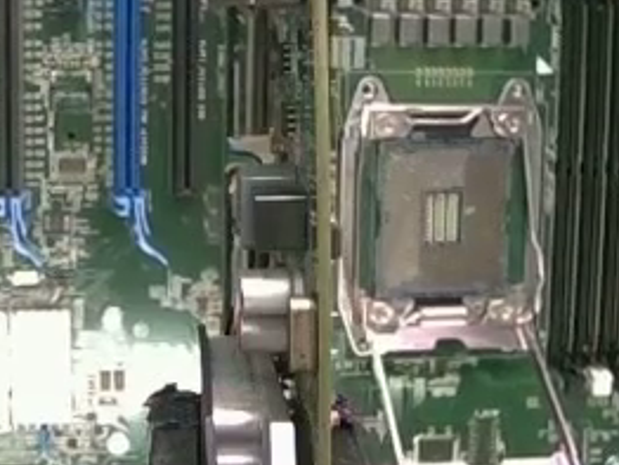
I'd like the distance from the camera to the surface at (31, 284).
approximately 32.4 cm

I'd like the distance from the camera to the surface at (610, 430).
approximately 38.3 cm

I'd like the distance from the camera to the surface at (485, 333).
approximately 35.7 cm

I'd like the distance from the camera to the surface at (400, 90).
approximately 34.1 cm

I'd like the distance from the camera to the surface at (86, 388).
approximately 33.5 cm

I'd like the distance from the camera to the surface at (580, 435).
approximately 38.1 cm

